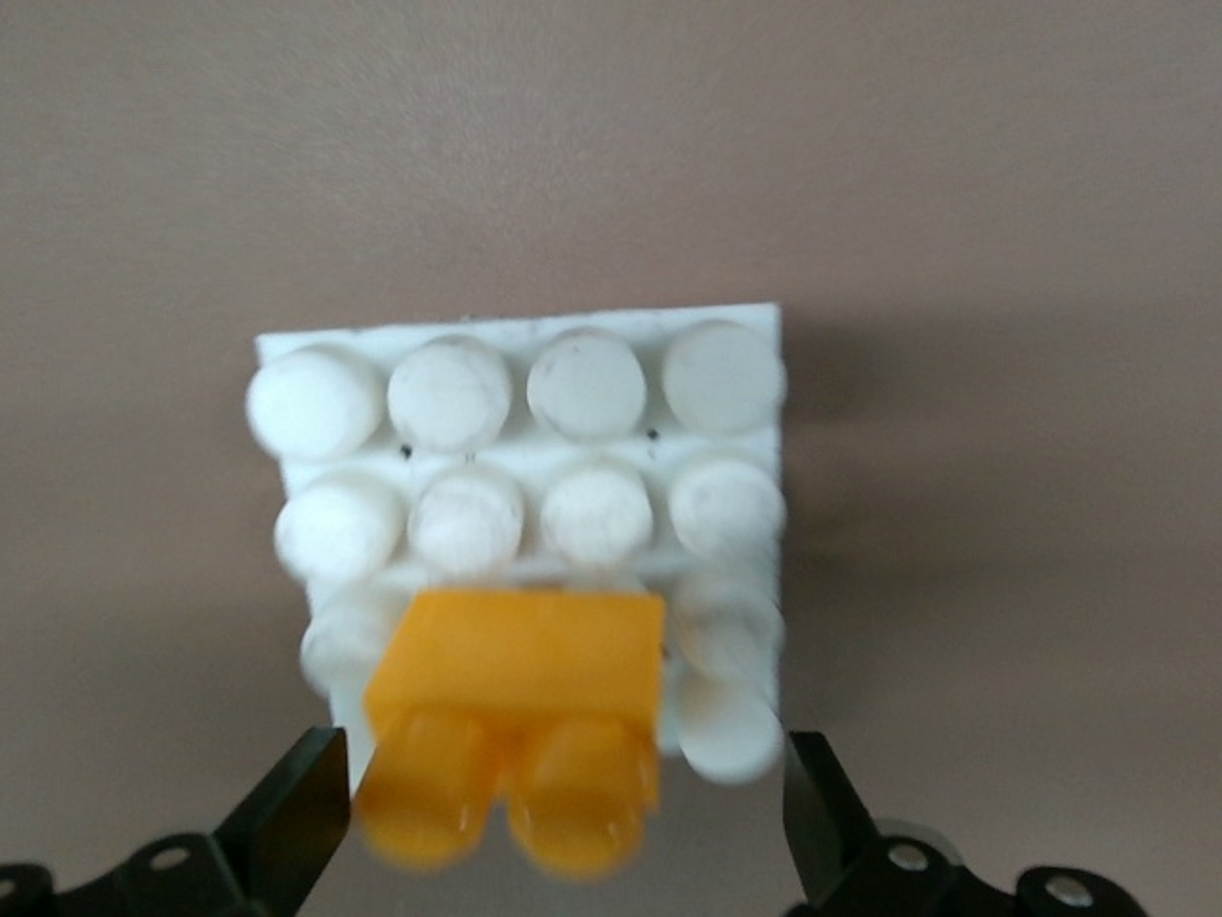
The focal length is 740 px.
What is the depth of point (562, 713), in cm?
14.9
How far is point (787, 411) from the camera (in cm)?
19.4
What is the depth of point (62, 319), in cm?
18.0
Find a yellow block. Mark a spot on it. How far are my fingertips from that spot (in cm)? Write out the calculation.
Where the fingertips would meet: pixel (570, 746), depth ≈ 16.4 cm
Yellow block: pixel (516, 696), depth ≈ 15.1 cm
Forward = object depth − fingertip depth = 15.1 − 16.4 = -1.3 cm
Right of the fingertips ≈ -1.0 cm
Down from the fingertips ≈ -1.5 cm
Straight-line distance = √(forward² + right² + down²) = √((-1.3)² + (-1.0)² + (-1.5)²) = 2.2 cm
